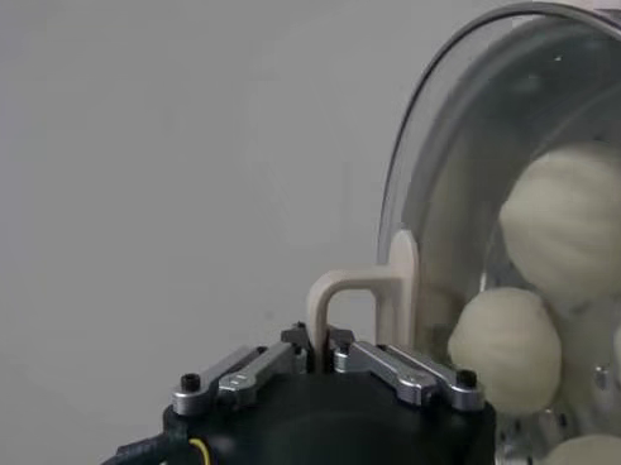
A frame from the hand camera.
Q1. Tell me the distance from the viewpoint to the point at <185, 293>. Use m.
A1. approximately 0.493 metres

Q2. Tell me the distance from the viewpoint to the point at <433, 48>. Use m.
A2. approximately 0.502 metres

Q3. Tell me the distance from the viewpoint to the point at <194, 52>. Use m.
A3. approximately 0.483 metres

